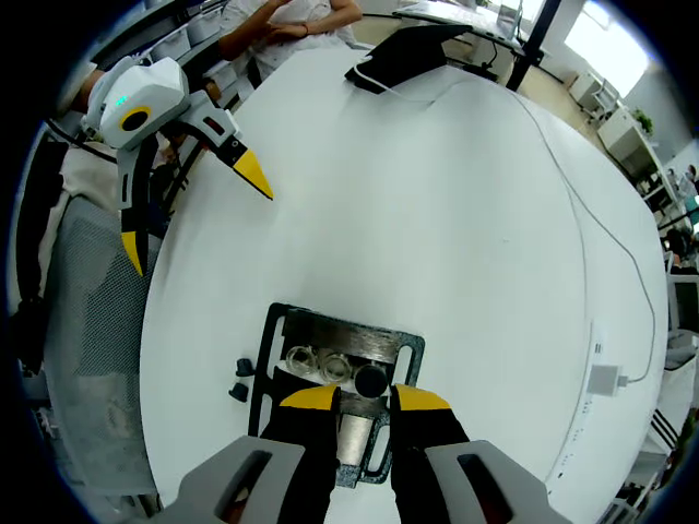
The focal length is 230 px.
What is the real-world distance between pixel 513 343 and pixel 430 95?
35.5 centimetres

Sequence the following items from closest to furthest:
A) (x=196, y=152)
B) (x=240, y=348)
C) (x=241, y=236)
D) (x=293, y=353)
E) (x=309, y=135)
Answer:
(x=293, y=353) < (x=240, y=348) < (x=241, y=236) < (x=309, y=135) < (x=196, y=152)

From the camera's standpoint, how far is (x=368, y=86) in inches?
10.16

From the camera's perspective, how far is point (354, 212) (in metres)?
0.215

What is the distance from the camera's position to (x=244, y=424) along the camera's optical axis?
171 mm

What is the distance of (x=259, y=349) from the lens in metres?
0.184

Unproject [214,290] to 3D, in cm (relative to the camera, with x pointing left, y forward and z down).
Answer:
(14.5, 19.8, 1.4)

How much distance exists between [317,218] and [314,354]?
128 millimetres

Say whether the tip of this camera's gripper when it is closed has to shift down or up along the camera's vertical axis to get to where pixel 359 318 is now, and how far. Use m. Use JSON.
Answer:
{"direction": "up", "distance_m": 0.026}

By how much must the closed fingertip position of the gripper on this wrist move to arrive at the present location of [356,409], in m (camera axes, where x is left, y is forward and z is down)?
(0.007, 0.012, 0.028)

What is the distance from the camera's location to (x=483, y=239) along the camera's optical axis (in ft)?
0.691

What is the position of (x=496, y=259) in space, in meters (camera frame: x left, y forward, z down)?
(-0.138, 0.207, -0.017)

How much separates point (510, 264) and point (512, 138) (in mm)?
216

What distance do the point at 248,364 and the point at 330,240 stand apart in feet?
0.444

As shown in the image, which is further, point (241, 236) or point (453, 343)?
point (241, 236)

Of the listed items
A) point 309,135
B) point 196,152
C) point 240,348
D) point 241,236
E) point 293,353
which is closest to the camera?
point 293,353

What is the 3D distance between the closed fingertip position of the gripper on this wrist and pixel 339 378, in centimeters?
2.1

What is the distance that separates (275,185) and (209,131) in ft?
0.324

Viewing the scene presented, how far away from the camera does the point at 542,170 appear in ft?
0.778

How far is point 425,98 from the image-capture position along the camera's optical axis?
26.0 cm

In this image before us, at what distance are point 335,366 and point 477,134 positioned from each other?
325 millimetres

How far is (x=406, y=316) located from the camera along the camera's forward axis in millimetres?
195

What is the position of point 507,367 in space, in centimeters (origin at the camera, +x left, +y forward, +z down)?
(-14.5, 18.3, 9.0)

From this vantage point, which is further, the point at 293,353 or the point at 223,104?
the point at 223,104

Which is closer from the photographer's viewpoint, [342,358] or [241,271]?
[342,358]

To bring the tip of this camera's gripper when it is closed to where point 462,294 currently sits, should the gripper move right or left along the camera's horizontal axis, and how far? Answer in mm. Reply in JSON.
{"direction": "right", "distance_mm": 90}

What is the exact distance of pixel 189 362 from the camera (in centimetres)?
18.2
